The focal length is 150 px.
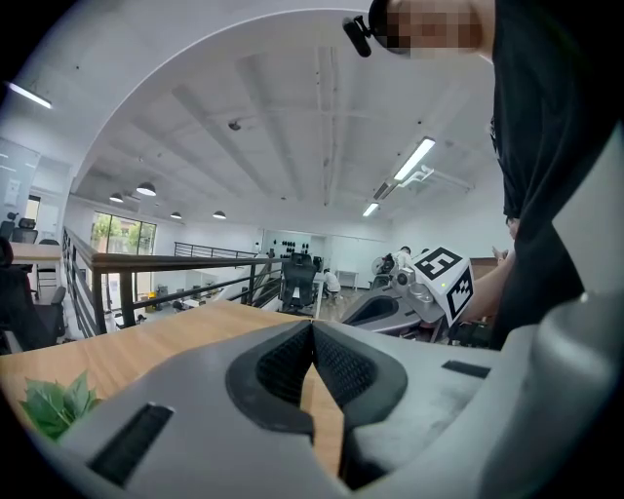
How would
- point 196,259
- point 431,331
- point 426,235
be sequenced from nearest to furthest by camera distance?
point 431,331 → point 196,259 → point 426,235

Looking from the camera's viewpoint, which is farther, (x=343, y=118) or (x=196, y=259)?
(x=343, y=118)

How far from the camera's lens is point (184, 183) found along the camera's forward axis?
447.9 cm

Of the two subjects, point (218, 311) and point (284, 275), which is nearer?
point (218, 311)

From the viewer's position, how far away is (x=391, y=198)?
165.86 inches

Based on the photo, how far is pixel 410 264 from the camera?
0.656 ft

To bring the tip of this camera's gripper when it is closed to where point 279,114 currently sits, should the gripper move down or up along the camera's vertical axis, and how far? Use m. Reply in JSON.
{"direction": "up", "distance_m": 2.542}

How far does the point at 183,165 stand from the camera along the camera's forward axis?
3416 mm

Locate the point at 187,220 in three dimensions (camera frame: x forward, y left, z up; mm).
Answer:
(5493, 5651, 1286)

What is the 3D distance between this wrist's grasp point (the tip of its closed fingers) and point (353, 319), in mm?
99

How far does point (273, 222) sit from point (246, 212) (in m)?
1.246

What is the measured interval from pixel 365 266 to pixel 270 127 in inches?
209.39

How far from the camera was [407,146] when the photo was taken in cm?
232.4

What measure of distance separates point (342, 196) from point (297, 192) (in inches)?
64.47

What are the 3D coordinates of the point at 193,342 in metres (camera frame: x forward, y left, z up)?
(0.404, 0.439, -0.349)

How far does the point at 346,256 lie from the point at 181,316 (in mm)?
5476

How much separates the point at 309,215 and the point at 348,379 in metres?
5.871

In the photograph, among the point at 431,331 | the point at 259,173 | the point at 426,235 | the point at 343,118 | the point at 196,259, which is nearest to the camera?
the point at 431,331

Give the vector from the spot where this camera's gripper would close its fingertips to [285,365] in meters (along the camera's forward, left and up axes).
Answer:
(-0.039, 0.023, -0.014)

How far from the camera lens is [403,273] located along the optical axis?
193 millimetres

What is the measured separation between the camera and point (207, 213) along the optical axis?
5.583 meters

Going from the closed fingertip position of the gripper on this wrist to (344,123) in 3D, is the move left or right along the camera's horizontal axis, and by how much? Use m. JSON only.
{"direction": "right", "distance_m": 0.587}

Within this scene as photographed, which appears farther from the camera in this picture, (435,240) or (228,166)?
(228,166)

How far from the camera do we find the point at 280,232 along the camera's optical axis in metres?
5.769

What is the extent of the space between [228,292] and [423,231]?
5522mm

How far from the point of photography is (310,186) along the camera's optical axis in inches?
185.98

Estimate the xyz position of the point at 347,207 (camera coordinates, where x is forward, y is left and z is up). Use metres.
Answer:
(5.780, -1.449, 1.705)
